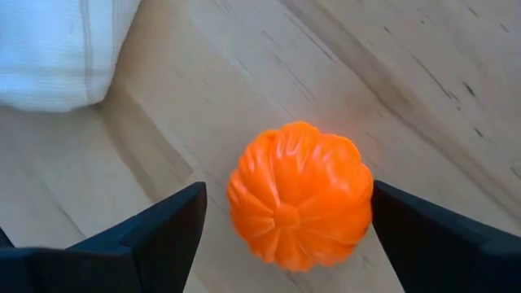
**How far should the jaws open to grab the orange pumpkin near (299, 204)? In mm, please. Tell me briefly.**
For the orange pumpkin near (299, 204), the width is 51 mm.

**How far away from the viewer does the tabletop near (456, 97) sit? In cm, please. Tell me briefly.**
The tabletop near (456, 97) is at a depth of 9.7 cm.

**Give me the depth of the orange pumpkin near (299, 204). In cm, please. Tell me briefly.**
The camera is separated from the orange pumpkin near (299, 204) by 8.6 cm.

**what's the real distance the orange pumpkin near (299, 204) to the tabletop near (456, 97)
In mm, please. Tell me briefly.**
The 3D distance between the orange pumpkin near (299, 204) and the tabletop near (456, 97) comes to 71 mm.

